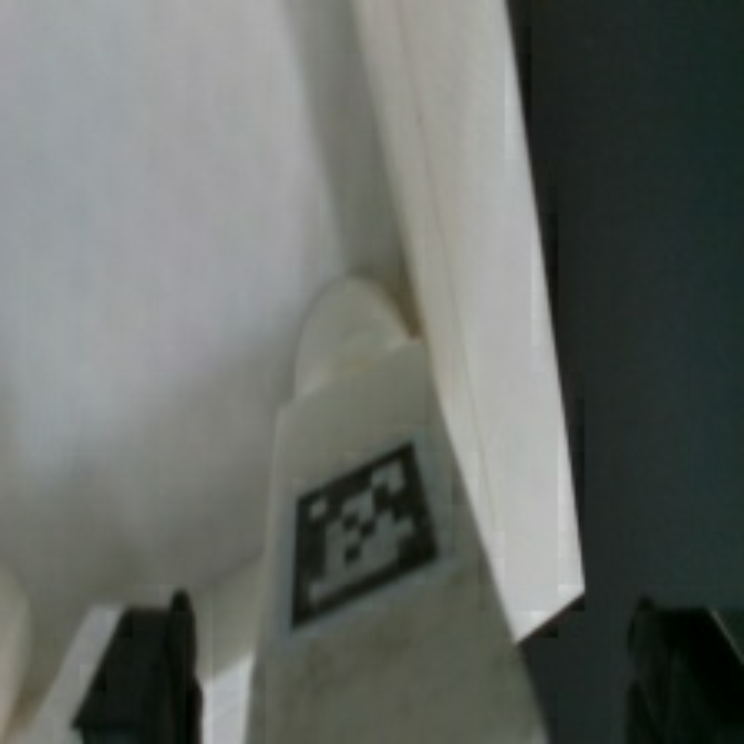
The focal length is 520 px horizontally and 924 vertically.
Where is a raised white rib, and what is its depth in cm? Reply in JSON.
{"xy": [466, 300], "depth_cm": 11.7}
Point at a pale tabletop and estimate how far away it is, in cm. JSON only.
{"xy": [134, 300], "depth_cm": 13.3}
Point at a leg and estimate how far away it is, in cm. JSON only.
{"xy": [360, 533], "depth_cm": 7.8}
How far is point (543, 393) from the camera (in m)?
0.125
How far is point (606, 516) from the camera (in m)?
0.168
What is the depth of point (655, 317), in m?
0.157
